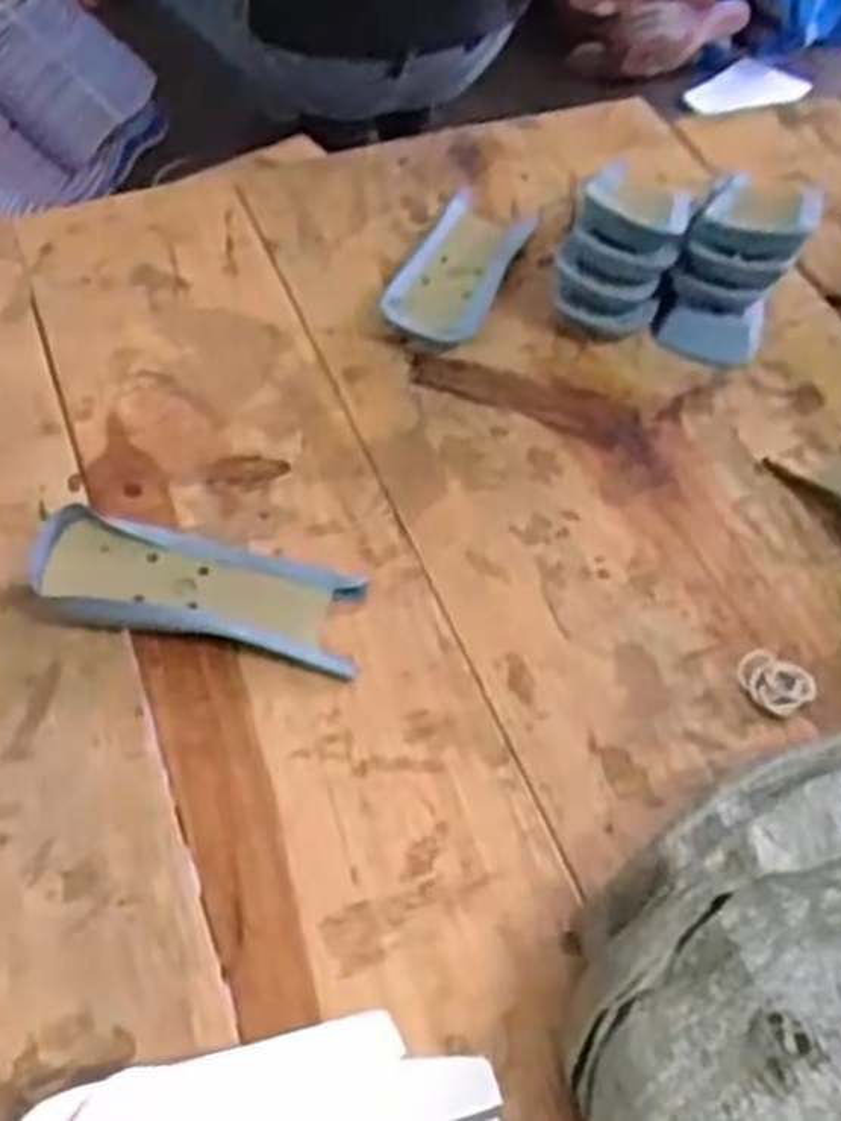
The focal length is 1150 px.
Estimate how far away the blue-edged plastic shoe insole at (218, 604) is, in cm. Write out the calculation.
Opposite edges: (30, 585), (355, 667)
Actual span ≈ 12.9 cm
Span in pixels = √((355 − 30)² + (667 − 585)²) = 335 px
Distance from the camera = focal length × actual span / span in pixels = 1150 × 12.9 / 335 = 44.3 cm
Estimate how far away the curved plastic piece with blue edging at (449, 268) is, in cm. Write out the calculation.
Opposite edges: (470, 193), (395, 328)
Actual span ≈ 7.7 cm
Span in pixels = √((470 − 395)² + (328 − 193)²) = 154 px
Distance from the camera = focal length × actual span / span in pixels = 1150 × 7.7 / 154 = 57.5 cm
